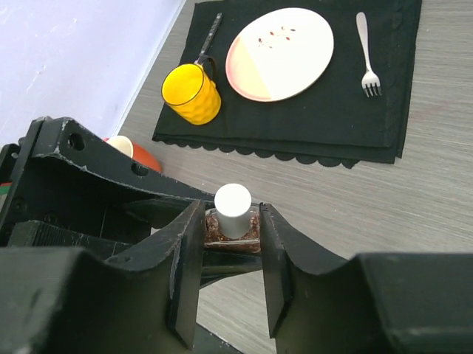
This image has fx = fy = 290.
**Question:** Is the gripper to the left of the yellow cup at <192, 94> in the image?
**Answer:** Nope.

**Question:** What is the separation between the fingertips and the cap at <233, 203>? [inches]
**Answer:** roughly 1.2 in

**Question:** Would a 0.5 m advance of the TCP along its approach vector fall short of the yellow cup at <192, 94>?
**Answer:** Nope.

